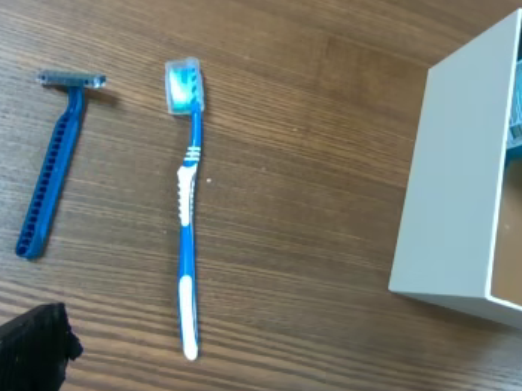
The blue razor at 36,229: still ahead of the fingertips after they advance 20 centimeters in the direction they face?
No.
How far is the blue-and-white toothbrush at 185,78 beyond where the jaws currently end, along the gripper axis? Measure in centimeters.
About 23.4 centimeters.
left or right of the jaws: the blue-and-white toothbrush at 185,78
Left.
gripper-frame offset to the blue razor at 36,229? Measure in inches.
Left by 5.9 inches / down by 3.2 inches / forward by 6.0 inches.
